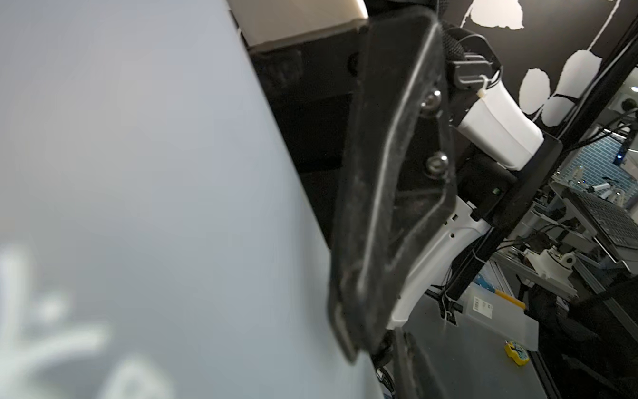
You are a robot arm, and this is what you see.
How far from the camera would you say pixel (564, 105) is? about 506 millimeters
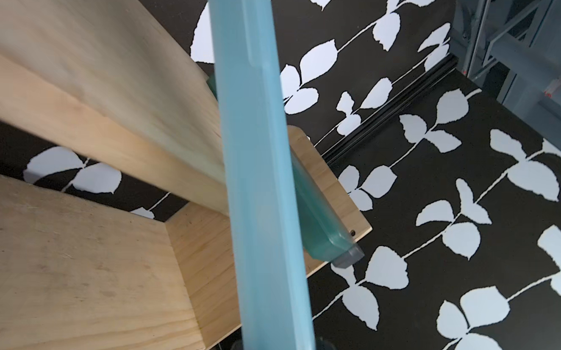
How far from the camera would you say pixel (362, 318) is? about 681 millimeters
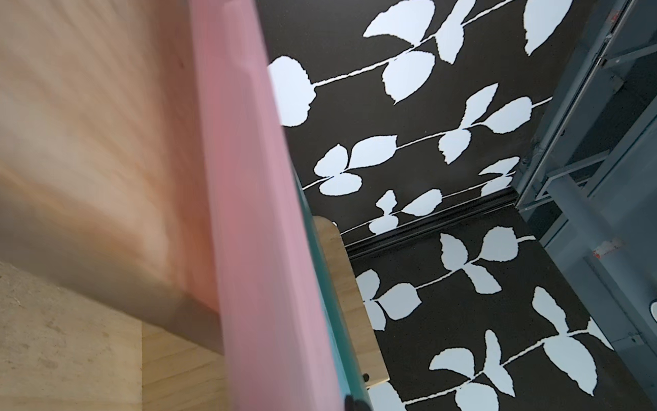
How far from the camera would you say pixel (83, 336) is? about 313 millimeters
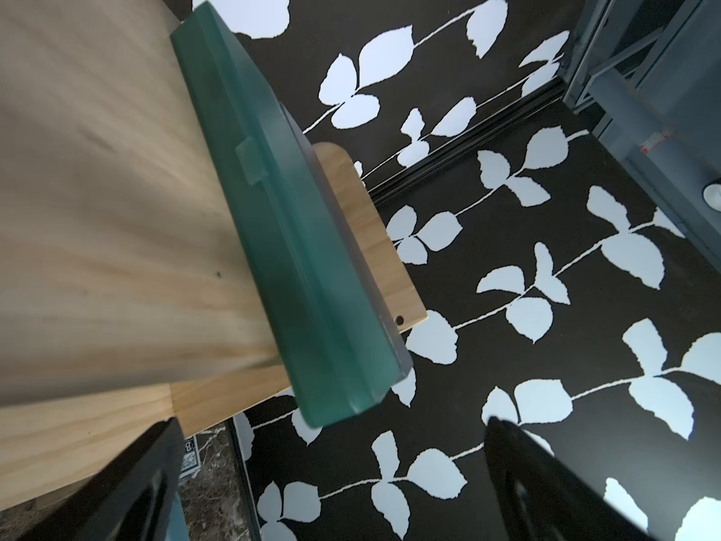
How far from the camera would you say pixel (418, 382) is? about 645 millimeters
